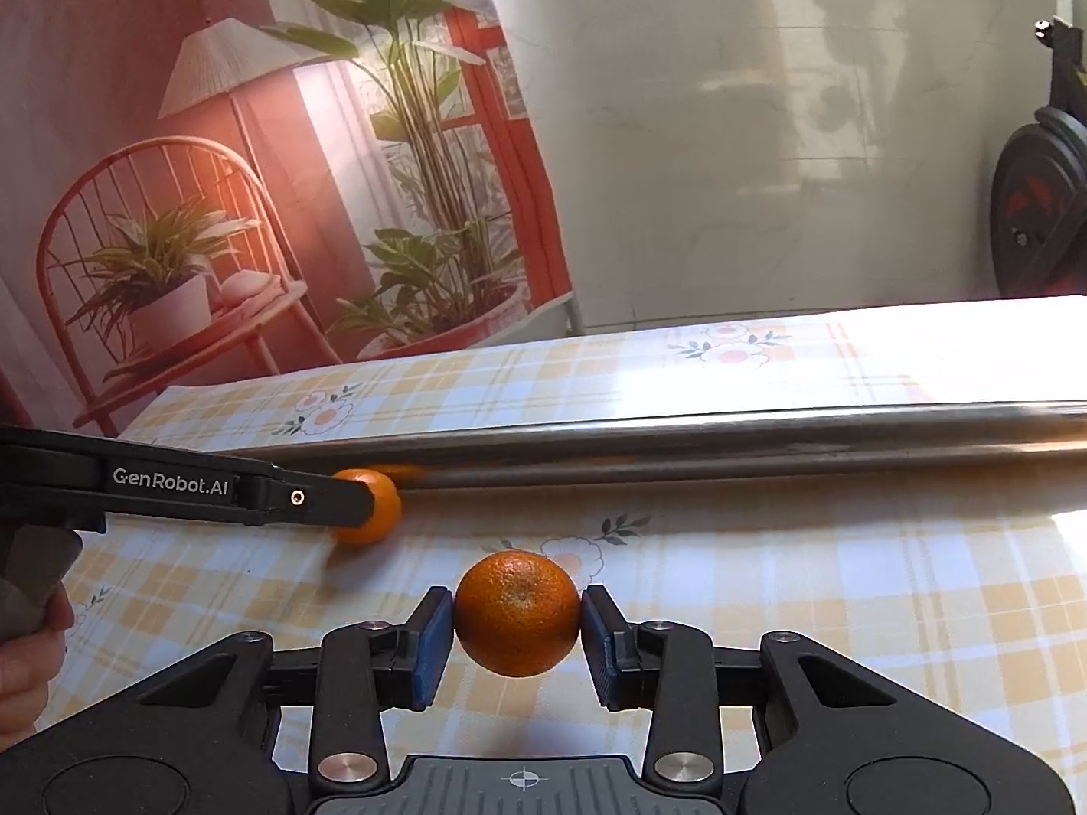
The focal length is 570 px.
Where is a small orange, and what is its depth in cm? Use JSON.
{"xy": [515, 602], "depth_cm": 14.0}
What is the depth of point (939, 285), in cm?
106.0
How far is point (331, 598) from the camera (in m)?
0.247
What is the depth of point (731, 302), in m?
1.277
